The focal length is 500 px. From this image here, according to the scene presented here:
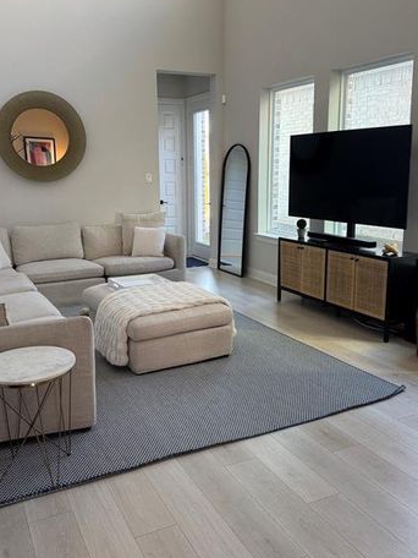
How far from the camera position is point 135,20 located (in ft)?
18.9

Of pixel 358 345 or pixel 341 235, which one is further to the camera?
pixel 341 235

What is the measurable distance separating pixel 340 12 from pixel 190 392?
145 inches

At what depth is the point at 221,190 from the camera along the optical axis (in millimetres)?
6654

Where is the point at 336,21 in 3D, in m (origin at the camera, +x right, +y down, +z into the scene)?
(1.19, -2.40, 4.56)

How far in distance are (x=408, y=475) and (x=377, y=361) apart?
136cm

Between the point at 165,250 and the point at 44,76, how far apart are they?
7.85 ft

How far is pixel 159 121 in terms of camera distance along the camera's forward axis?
724cm

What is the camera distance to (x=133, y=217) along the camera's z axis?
580 cm

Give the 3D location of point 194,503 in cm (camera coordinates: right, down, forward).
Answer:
(-6, 94, 214)

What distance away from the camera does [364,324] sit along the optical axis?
172 inches

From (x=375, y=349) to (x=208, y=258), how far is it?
149 inches

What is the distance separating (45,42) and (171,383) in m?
4.25

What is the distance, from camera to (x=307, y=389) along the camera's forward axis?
3.16 metres

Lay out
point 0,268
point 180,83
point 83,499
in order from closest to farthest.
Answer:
point 83,499
point 0,268
point 180,83

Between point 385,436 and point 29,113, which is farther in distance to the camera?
point 29,113

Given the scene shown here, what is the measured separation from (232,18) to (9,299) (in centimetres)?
455

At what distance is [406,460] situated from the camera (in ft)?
8.07

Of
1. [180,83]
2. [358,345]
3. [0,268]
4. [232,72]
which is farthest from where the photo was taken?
[180,83]

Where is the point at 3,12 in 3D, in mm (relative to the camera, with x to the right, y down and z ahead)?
(-2208, -2852, 5074)

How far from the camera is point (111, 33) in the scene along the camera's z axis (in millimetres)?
5658

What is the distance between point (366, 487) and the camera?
2.26 metres

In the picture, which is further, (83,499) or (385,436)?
(385,436)
